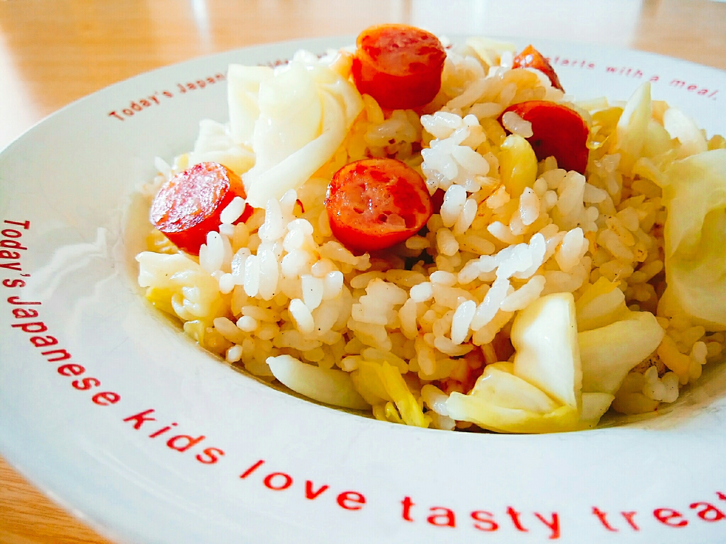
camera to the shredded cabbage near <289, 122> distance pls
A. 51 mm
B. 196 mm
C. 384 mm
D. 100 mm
B.
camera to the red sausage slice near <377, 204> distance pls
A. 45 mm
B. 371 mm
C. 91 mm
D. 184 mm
D.
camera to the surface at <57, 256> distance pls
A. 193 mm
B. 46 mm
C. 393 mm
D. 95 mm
A.
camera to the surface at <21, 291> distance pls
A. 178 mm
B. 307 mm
A.
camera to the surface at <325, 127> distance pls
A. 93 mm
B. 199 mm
B.
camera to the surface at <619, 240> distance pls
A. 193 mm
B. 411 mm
A.
